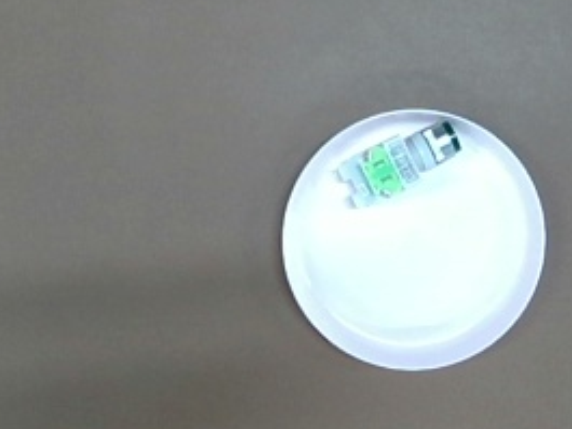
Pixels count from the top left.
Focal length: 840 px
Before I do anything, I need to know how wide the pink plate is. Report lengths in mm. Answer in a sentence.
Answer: The real-world width of the pink plate is close to 186 millimeters.
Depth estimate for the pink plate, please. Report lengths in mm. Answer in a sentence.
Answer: In camera coordinates, the pink plate has a depth of 604 millimeters.
